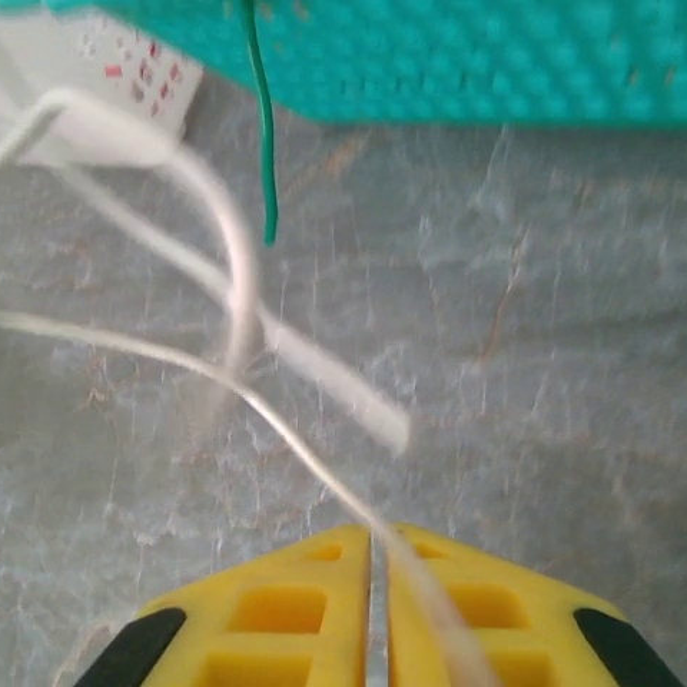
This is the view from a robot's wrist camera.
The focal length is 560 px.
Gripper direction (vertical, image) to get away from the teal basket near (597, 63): down.
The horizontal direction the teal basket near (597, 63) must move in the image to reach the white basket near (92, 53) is left.
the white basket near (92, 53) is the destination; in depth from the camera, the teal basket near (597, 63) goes farther
